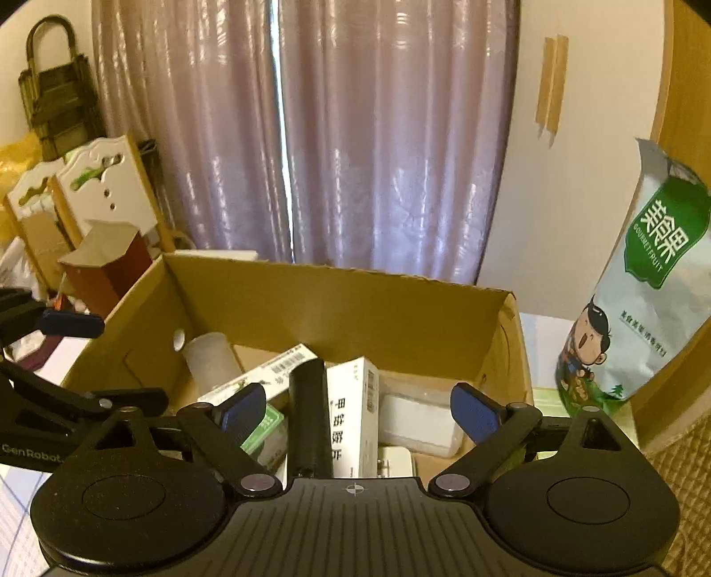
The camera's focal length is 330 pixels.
Between the spot at pixel x=381, y=268 and the spot at pixel x=93, y=269, the one more in the foreground is the spot at pixel x=93, y=269.
As far as I can tell, the spot at pixel x=233, y=496 is 5.5 cm from the camera.
The spot at pixel x=381, y=268 and the spot at pixel x=426, y=429 are 124.8 cm apart.
The range offset of the spot at pixel x=426, y=429 beyond the spot at pixel x=342, y=412 is 4.5 cm.
Of the spot at pixel x=101, y=180 and the spot at pixel x=264, y=184, the one farther from the camera is the spot at pixel x=264, y=184.
Taking depth into account, the spot at pixel x=93, y=269 and the spot at pixel x=264, y=184 are 116.4 cm apart.
